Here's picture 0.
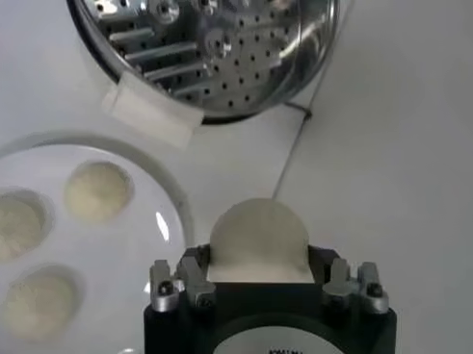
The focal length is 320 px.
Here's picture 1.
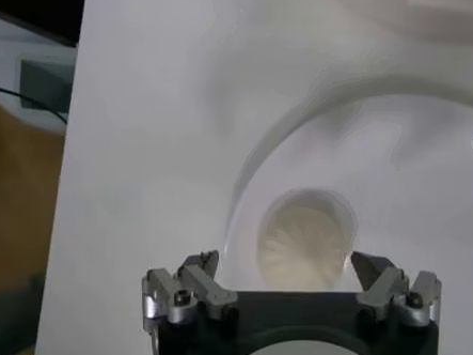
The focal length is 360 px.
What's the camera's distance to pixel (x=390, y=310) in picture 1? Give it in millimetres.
Approx. 149 millimetres.

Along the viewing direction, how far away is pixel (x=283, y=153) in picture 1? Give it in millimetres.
Approx. 314 millimetres.

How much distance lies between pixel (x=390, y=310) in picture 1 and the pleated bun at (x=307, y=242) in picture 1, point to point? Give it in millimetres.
Approx. 137 millimetres.

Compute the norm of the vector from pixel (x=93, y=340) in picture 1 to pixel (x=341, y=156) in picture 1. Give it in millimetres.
Approx. 296 millimetres.

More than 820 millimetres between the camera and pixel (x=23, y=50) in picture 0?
No.

